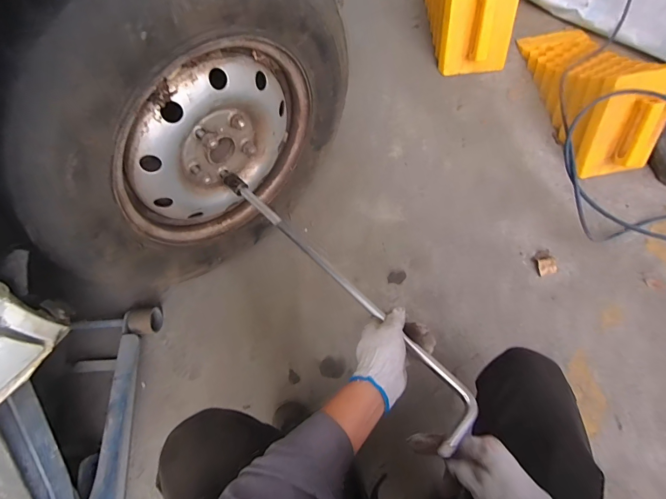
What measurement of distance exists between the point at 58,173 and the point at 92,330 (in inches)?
22.32

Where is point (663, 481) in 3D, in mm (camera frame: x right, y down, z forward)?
(689, 484, 757)

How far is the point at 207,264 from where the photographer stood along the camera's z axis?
745 millimetres

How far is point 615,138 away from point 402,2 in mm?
730

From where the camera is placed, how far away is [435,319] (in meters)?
0.851

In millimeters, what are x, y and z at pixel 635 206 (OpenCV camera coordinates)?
(771, -110, 925)

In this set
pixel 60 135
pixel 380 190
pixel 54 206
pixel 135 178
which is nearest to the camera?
pixel 60 135

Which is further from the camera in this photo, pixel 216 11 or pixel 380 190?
pixel 380 190

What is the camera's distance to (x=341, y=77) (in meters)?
0.693

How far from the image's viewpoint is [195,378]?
83.3 centimetres

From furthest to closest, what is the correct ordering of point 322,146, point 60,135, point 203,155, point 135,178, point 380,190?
1. point 380,190
2. point 322,146
3. point 203,155
4. point 135,178
5. point 60,135

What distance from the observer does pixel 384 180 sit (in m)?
0.952

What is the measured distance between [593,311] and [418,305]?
0.406 m

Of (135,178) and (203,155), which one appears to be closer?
(135,178)

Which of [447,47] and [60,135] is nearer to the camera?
[60,135]

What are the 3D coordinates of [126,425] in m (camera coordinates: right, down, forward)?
(-0.436, 0.373, 0.768)

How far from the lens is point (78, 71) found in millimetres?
370

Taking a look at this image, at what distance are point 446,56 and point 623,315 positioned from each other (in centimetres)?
79.9

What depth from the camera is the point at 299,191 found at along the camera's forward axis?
844mm

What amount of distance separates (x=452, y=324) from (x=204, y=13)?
74.8 centimetres

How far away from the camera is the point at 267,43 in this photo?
1.753 ft

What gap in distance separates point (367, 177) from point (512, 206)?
1.234 ft

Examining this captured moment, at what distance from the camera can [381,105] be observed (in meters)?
1.022
